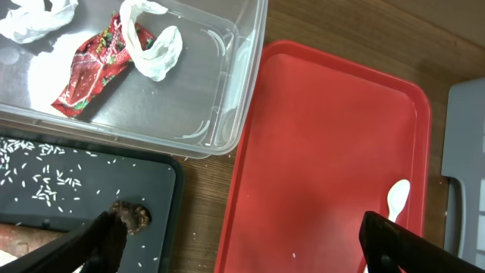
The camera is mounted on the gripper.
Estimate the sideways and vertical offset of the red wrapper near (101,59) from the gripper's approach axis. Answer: Aligning the claw with the red wrapper near (101,59) in the tool frame takes 15.7 cm to the left and 3.0 cm up.
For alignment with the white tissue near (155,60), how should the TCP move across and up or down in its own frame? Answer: It's 9.9 cm to the left and 2.8 cm up in the gripper's frame.
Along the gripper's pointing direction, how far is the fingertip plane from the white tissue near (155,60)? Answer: Roughly 21.8 cm ahead of the tips.
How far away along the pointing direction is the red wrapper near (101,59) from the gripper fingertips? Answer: 21.1 cm or so.
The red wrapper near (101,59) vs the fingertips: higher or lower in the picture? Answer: The red wrapper near (101,59) is higher in the picture.
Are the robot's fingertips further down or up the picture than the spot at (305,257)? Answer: The robot's fingertips are further up in the picture.
